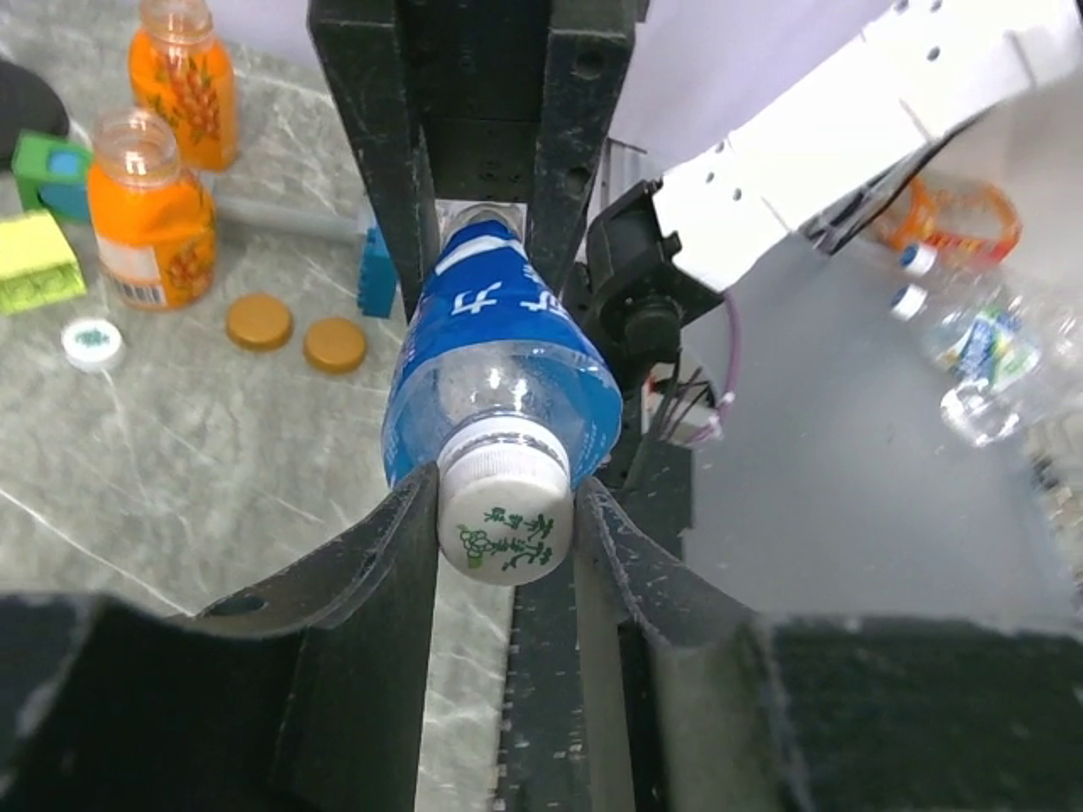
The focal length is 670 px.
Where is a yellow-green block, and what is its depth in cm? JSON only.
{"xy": [39, 266], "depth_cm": 37.5}
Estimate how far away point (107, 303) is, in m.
0.410
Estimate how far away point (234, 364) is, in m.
0.418
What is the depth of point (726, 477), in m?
0.502
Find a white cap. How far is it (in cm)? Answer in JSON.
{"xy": [505, 482], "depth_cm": 13.1}
